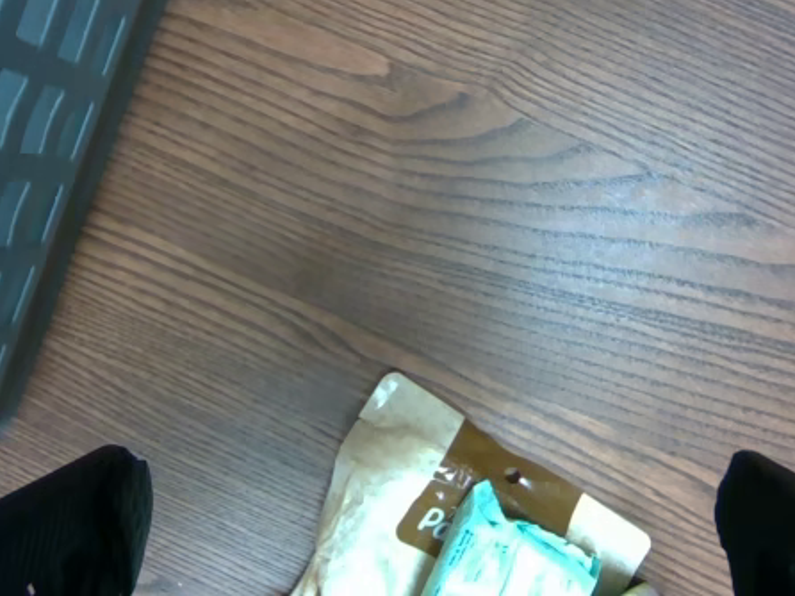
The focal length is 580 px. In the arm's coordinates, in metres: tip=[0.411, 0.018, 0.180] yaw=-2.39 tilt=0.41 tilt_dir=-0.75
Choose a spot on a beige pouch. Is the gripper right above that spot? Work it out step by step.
Beige pouch: pixel (419, 454)
Going straight down, the gripper lands at: (428, 328)
Gap right in the picture ≈ -0.003 m
Gap up in the picture ≈ -0.056 m
Picture right, in the arm's axes = (cos(yaw), sin(yaw)) = (cos(-2.39), sin(-2.39)) = (-0.731, -0.683)
Picture up, in the arm's axes = (-sin(yaw), cos(yaw)) = (0.683, -0.731)
Move = gap right × picture right + gap up × picture up = -0.003 × (-0.731, -0.683) + (-0.056) × (0.683, -0.731) = (-0.036, 0.043) m
Target = tip + move = (0.411, 0.018) + (-0.036, 0.043) = (0.375, 0.061) m
Length of the move = √((-0.036)² + 0.043²) = 0.056 m
Lined up (within 0.02 m)? 0.056 ≥ 0.02, so no
